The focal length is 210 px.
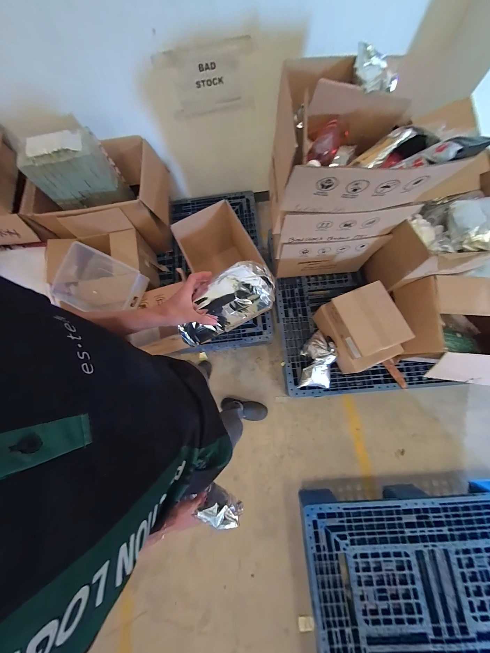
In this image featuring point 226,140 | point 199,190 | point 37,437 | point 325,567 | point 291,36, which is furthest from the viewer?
point 199,190

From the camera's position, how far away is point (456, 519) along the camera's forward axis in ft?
3.342

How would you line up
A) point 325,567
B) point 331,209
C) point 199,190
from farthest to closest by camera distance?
point 199,190
point 325,567
point 331,209

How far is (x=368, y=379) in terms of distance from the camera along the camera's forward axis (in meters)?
1.203

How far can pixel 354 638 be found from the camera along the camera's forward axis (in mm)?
927

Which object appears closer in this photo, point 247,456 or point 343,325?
point 343,325

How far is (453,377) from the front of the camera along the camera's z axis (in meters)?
1.010

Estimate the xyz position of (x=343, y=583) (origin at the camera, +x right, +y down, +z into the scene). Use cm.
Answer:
(45.6, 119.7, 99.1)

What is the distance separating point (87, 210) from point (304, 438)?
1731 mm

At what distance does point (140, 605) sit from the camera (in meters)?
1.110

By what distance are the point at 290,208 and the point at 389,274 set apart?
699mm

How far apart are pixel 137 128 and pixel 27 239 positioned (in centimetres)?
91.5

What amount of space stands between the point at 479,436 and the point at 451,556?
687 mm

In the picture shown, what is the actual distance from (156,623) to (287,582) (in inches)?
27.68

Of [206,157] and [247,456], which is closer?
[247,456]

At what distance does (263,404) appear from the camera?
1.310m

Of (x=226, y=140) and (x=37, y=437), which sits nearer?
(x=37, y=437)

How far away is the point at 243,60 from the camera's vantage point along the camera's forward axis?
947 millimetres

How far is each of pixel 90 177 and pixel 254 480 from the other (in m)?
1.809

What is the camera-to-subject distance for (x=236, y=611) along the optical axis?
1110 mm

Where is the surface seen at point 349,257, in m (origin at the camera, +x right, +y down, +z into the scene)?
(0.559, -0.368, 1.139)

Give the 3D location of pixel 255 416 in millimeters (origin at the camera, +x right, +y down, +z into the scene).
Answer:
(65, 539, 1268)

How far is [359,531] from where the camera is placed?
3.363ft
